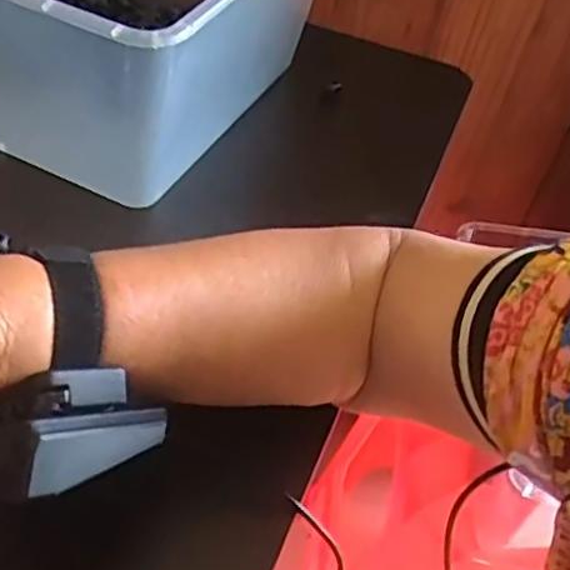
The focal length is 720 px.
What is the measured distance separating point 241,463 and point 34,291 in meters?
0.164

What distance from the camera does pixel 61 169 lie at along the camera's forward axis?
0.475 metres

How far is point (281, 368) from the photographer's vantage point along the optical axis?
331mm

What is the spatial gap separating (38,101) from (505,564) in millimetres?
546

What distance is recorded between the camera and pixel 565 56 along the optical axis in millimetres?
808

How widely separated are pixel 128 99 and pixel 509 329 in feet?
0.783

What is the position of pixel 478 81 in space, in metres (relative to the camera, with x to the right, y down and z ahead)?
(0.223, -0.237, 0.847)

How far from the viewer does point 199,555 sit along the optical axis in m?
0.378

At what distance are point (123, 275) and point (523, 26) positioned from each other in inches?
24.24

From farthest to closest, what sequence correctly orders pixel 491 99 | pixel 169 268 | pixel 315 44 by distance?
pixel 491 99, pixel 315 44, pixel 169 268

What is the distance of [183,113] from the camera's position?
0.444 m

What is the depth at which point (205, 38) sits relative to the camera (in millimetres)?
407

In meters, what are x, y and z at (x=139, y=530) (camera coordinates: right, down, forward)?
(-0.076, 0.127, 0.376)

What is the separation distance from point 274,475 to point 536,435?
15.4cm

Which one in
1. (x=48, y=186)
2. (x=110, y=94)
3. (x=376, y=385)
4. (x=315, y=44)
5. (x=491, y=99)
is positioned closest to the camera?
(x=376, y=385)

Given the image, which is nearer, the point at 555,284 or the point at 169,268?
the point at 555,284

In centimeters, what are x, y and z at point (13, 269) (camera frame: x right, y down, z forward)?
(-10.3, -0.6, 26.5)

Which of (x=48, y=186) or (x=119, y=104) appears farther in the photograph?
(x=48, y=186)

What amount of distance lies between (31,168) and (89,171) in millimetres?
52

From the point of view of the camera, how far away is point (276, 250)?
331mm

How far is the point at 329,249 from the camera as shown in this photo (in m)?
0.340

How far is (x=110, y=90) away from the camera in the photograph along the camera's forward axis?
391 mm

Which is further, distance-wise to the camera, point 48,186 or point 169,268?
point 48,186
